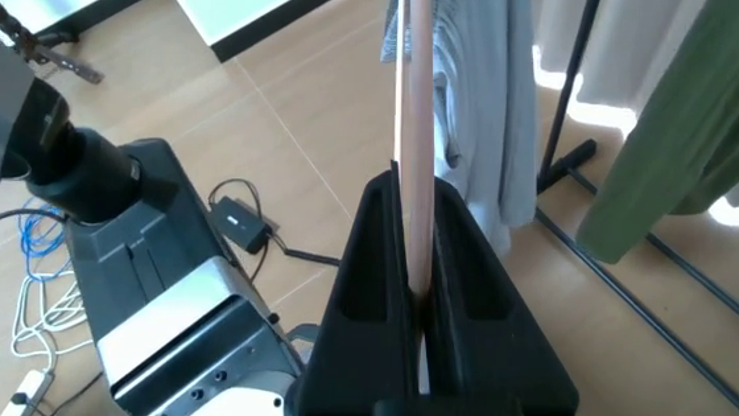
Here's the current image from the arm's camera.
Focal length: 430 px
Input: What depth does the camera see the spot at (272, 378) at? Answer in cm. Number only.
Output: 37.1
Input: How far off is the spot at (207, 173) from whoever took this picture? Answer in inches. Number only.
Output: 60.0
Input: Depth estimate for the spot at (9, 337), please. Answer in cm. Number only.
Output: 136.6
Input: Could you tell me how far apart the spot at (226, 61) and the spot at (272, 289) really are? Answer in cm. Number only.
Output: 106.0
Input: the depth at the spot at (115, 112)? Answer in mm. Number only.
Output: 1825
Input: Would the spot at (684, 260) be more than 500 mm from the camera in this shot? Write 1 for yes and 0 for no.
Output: 1
